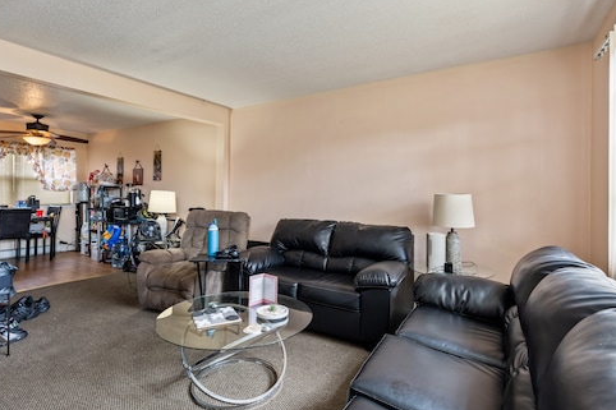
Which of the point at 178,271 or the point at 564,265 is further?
the point at 178,271

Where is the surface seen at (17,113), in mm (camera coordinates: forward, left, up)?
(5082, 4513, 1440)

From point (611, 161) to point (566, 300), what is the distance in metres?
1.53

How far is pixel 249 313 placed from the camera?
7.07 feet

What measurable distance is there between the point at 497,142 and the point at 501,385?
2313mm

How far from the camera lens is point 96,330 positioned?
2829 mm

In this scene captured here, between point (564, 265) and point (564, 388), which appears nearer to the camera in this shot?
point (564, 388)

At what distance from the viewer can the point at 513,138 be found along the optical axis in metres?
2.90

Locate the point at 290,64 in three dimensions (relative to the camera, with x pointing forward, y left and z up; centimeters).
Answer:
(317, 17, 140)

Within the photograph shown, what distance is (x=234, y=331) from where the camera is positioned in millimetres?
1955

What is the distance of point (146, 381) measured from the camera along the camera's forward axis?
2.08 m

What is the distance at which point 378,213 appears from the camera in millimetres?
3646

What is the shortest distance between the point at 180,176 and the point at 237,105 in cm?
171

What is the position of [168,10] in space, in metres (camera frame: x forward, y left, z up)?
(2.26, 0.99, 1.38)

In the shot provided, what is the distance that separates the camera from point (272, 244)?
361 cm

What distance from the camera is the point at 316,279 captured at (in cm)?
291

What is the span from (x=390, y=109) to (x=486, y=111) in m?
0.97

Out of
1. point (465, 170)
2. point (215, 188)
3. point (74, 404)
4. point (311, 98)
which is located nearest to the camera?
point (74, 404)

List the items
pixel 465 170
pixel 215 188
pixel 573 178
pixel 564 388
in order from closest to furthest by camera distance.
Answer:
pixel 564 388 < pixel 573 178 < pixel 465 170 < pixel 215 188

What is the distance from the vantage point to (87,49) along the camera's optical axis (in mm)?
2899

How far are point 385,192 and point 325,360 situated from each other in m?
1.93

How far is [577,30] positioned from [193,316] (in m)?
3.50
